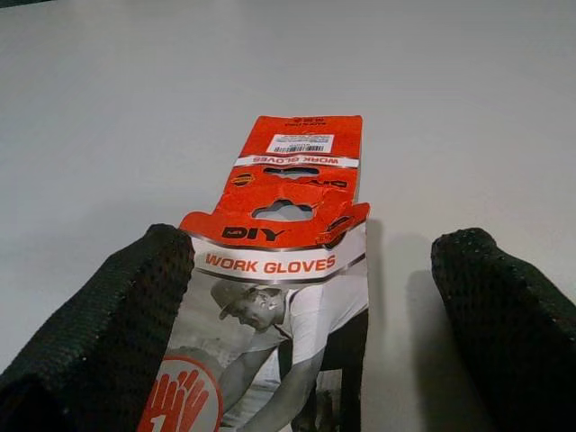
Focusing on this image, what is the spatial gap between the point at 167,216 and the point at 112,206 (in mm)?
26

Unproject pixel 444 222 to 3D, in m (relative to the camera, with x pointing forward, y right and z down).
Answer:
(0.118, 0.051, 0.004)

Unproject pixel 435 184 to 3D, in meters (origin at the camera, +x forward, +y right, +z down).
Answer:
(0.131, 0.054, -0.010)

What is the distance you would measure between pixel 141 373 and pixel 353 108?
14.4 cm

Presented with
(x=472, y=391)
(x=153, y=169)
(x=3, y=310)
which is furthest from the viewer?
(x=153, y=169)

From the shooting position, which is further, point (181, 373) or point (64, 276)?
point (64, 276)

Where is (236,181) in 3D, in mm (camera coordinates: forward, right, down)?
(142, -20, -12)

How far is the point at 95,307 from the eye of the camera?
6.1 cm

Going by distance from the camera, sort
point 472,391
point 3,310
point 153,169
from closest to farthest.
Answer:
point 472,391
point 3,310
point 153,169

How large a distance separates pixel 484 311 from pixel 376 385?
0.099 feet

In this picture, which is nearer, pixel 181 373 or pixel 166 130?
pixel 181 373

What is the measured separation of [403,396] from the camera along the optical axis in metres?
0.082

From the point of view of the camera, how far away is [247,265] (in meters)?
0.108

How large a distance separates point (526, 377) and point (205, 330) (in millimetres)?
71

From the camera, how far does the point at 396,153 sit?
146mm

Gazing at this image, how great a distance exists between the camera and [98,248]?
12.5 cm

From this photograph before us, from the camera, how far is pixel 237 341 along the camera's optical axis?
93 millimetres

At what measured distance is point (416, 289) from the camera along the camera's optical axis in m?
0.102

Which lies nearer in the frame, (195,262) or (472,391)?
(472,391)

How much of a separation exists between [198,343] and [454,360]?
0.063 metres

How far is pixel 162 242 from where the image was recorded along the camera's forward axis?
8.3 centimetres

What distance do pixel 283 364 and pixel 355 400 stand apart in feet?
0.061

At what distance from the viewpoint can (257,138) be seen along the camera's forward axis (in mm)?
165
